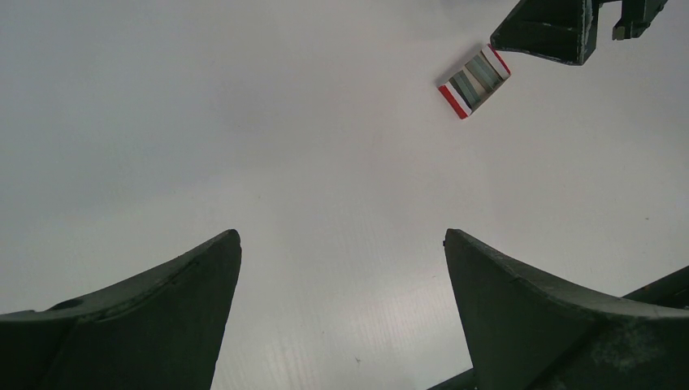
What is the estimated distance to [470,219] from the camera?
32.1cm

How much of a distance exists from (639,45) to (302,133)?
15.16 inches

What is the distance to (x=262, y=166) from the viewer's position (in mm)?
274

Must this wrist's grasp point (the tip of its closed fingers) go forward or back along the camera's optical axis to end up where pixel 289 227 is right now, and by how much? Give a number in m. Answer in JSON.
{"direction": "forward", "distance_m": 0.129}

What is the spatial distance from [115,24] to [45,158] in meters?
0.11

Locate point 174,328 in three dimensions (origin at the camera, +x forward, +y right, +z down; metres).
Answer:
(0.091, -0.045, 0.034)

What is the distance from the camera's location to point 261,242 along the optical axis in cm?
27.3

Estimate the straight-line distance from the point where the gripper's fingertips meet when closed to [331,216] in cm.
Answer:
13.8

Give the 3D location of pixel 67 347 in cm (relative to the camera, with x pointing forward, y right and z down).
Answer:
(5.7, -4.6, 2.5)

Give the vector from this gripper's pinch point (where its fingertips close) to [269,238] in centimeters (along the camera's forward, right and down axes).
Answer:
(12.5, -5.9, 1.4)

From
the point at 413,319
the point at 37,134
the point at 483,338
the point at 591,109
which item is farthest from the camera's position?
the point at 591,109

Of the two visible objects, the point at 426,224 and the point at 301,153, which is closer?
the point at 301,153

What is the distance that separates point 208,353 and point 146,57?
0.765ft

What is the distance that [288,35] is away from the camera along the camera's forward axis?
28.2cm

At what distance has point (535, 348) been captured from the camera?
3.15 inches

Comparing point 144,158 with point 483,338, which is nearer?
point 483,338

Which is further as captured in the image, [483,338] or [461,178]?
[461,178]

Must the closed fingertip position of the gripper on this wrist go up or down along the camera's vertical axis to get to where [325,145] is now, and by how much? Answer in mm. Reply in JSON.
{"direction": "up", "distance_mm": 60}

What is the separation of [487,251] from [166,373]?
98 millimetres

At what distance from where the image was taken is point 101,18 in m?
0.25

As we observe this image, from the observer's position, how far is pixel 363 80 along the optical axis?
297mm

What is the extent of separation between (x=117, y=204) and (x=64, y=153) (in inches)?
1.90

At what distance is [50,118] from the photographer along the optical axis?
0.784 feet

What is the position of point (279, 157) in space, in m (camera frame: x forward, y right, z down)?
(0.278, -0.054, -0.032)

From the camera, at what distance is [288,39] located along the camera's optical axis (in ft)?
0.93

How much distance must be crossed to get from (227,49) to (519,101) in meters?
0.27

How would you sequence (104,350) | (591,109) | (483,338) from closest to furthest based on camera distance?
1. (104,350)
2. (483,338)
3. (591,109)
